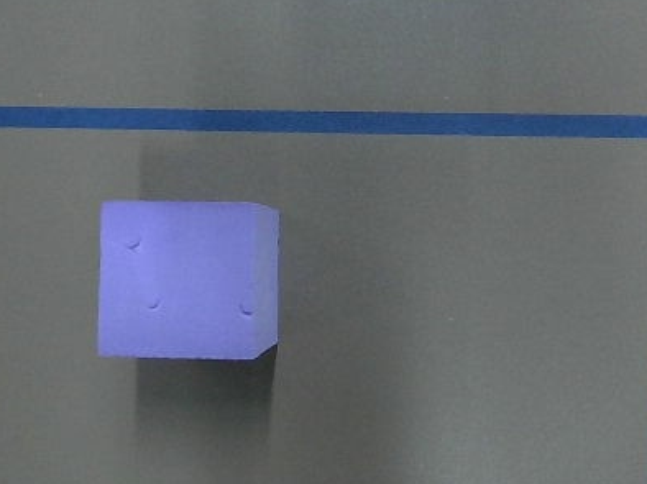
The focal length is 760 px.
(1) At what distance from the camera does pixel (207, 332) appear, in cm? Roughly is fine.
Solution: 29 cm.
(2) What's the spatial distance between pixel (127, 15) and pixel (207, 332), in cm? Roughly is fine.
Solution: About 16 cm, straight-line.
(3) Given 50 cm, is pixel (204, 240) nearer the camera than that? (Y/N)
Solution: Y.
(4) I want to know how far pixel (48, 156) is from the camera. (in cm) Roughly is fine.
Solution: It's about 36 cm away.
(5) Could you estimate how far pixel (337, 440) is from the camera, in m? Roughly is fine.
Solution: Maybe 0.35 m.
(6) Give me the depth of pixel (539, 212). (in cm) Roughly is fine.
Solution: 34 cm or so.
